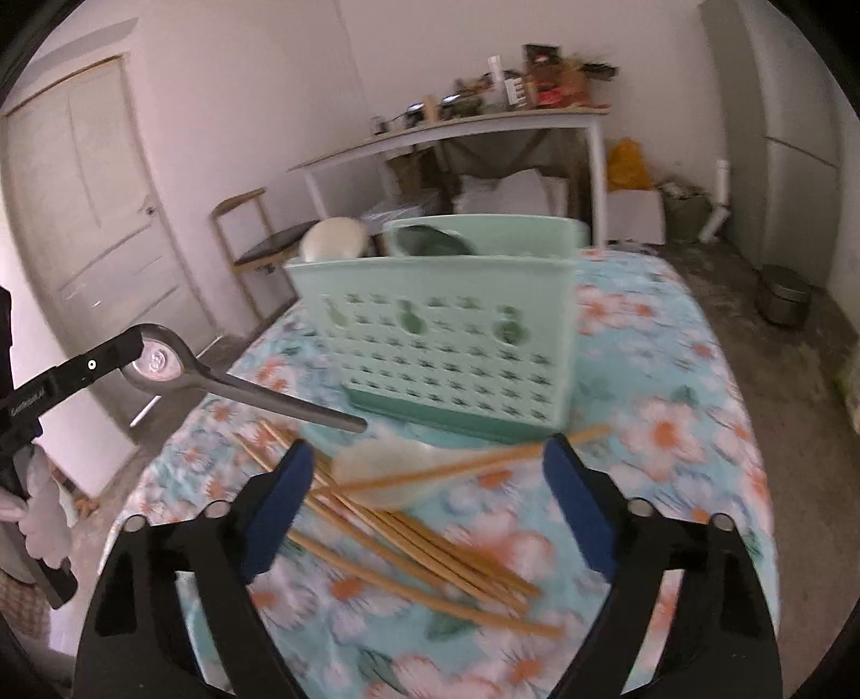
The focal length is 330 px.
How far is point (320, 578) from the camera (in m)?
0.163
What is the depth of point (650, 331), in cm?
25.6
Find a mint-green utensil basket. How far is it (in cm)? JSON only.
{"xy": [464, 343], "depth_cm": 18.4}
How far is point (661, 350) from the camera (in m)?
0.236
